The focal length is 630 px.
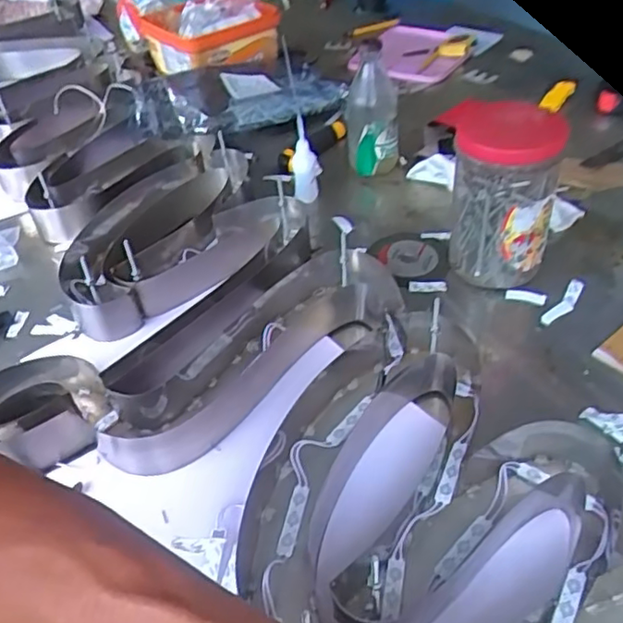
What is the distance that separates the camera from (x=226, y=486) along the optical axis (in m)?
0.645

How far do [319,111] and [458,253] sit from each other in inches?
16.75

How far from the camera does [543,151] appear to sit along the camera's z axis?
0.575 metres

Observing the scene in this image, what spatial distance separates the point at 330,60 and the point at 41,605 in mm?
1132

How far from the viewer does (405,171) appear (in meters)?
0.865

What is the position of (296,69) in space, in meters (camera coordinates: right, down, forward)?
(-0.025, -0.403, 1.059)

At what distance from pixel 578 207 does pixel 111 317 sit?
56.3 cm

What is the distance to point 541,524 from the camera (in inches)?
18.72

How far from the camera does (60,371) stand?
59.8cm

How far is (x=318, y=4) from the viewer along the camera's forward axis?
1.484 m

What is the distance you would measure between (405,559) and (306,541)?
0.075 m

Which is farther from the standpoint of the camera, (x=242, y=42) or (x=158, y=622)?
(x=242, y=42)

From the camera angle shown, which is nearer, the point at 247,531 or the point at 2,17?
the point at 247,531

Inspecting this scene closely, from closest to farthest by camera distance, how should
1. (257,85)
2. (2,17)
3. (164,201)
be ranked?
(164,201), (257,85), (2,17)

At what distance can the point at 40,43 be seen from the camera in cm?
132.4

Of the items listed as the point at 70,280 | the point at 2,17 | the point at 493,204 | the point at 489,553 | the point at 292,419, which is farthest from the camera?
the point at 2,17

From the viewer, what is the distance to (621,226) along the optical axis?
0.737 meters

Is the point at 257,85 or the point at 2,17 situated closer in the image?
the point at 257,85

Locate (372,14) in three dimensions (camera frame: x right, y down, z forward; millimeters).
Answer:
(141, -683, 1458)

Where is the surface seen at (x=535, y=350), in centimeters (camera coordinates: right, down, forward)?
(22.0, 3.9, 62.3)

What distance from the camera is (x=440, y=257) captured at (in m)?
0.729

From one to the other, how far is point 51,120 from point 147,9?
0.580 meters

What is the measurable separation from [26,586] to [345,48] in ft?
3.870
